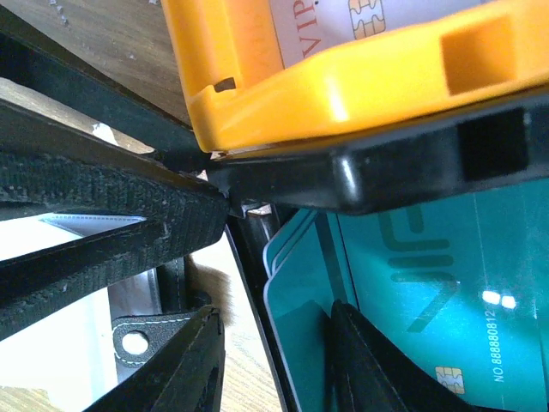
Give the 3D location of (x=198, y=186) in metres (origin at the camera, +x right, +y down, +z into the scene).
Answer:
(-0.018, -0.005, 0.076)

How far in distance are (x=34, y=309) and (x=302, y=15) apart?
102 millimetres

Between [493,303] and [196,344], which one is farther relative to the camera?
[493,303]

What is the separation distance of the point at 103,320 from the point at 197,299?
0.04m

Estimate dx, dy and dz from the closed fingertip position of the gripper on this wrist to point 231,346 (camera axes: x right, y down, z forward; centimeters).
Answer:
(-2.0, 2.9, 5.4)

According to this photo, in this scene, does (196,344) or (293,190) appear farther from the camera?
(196,344)

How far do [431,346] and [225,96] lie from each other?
10.4 centimetres

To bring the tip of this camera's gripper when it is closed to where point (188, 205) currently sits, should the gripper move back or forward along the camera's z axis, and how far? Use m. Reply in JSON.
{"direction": "back", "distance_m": 0.021}

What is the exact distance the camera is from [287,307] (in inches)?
3.09

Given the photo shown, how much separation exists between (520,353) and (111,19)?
17.9 cm

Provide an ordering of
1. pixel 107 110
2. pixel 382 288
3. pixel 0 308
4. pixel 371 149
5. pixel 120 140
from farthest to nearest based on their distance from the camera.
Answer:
pixel 120 140 → pixel 382 288 → pixel 107 110 → pixel 0 308 → pixel 371 149

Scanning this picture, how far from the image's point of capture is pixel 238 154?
7.5cm

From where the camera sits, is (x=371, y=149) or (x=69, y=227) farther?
(x=69, y=227)

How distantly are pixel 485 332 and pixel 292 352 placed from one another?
68 millimetres

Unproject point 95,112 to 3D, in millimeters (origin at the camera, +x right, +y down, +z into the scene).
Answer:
(-48, -25, 88)

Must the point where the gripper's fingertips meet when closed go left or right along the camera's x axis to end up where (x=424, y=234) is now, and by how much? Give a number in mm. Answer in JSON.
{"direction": "right", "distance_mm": 45}

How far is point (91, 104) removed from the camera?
3.42 inches

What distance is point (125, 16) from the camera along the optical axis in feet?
0.40

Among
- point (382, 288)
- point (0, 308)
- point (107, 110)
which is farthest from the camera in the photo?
point (382, 288)

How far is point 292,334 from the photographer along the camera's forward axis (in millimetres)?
79

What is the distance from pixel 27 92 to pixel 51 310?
109 mm

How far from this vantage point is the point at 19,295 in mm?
68

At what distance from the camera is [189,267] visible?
143mm

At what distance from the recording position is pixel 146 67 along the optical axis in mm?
125

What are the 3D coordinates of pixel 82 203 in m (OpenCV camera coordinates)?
(-0.035, -0.001, 0.061)

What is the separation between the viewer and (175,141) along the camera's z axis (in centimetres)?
9.9

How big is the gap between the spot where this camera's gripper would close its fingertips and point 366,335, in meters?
0.03
